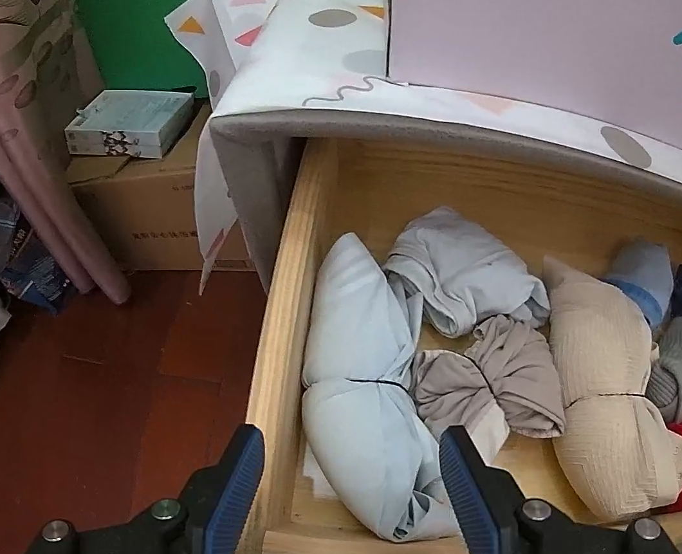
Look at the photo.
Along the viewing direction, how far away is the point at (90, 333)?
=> About 61.5 cm.
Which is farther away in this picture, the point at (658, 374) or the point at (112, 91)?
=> It's the point at (112, 91).
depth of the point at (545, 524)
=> Its depth is about 6.1 cm.
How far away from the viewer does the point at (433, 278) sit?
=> Roughly 24.2 cm from the viewpoint.
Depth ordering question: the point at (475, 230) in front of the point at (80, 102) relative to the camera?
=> Yep.
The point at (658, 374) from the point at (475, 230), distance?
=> Close to 16.6 cm.
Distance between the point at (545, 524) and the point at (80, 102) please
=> Close to 72.0 cm.
